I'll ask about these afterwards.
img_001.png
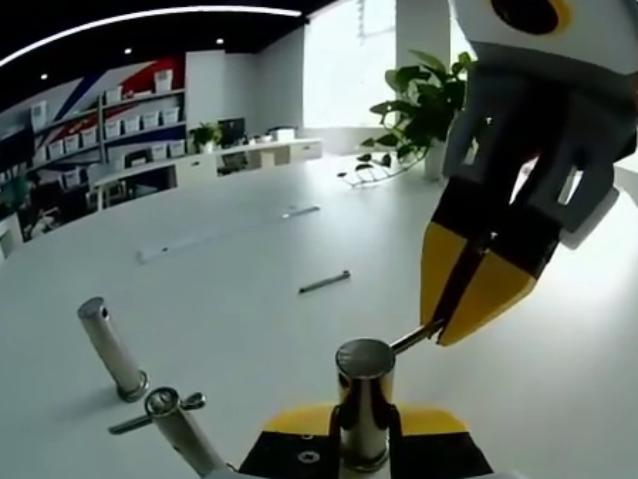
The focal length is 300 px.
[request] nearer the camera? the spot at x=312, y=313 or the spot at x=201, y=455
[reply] The spot at x=201, y=455
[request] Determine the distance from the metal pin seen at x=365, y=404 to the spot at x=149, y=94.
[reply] 5190 millimeters
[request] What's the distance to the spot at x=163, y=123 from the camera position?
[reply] 4067 millimeters
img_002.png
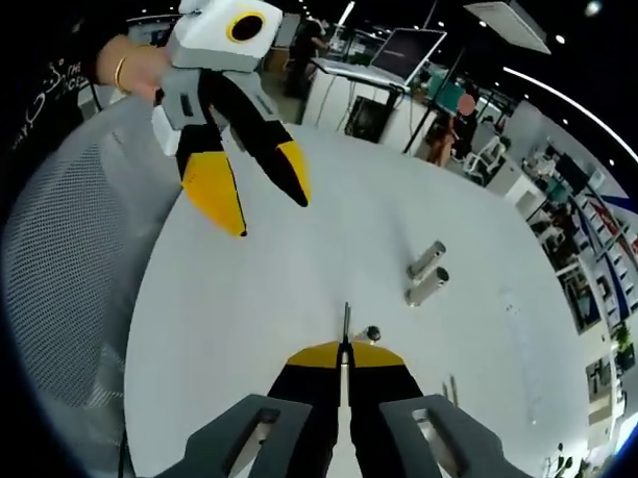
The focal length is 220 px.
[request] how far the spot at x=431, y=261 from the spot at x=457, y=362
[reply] 142 millimeters
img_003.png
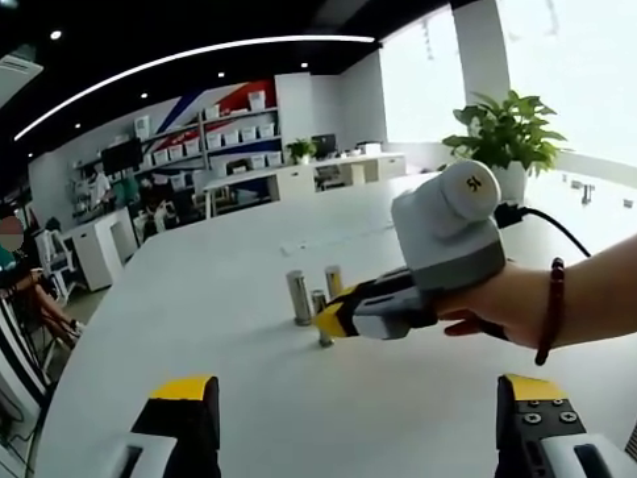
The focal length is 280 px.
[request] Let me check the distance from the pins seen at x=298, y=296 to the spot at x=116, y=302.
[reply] 432 millimeters
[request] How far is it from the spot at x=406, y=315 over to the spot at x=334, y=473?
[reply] 127 millimeters
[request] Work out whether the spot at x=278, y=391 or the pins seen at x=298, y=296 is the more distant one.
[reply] The pins seen at x=298, y=296
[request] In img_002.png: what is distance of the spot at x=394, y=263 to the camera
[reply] 291 millimeters
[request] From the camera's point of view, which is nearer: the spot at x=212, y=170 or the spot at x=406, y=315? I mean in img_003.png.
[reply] The spot at x=406, y=315
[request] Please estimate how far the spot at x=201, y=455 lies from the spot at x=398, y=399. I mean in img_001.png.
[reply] 106 millimeters
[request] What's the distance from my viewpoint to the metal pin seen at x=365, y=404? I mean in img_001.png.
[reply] 90 millimeters
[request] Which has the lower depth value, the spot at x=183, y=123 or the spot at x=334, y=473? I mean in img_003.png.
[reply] The spot at x=334, y=473
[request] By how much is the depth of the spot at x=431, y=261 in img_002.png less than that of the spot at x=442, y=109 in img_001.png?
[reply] 367 millimeters
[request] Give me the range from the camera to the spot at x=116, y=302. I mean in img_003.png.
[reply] 459 millimeters
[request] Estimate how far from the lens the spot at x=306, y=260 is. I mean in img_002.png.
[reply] 259 millimeters
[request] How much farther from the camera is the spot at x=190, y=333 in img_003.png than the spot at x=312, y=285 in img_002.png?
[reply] 92 millimeters
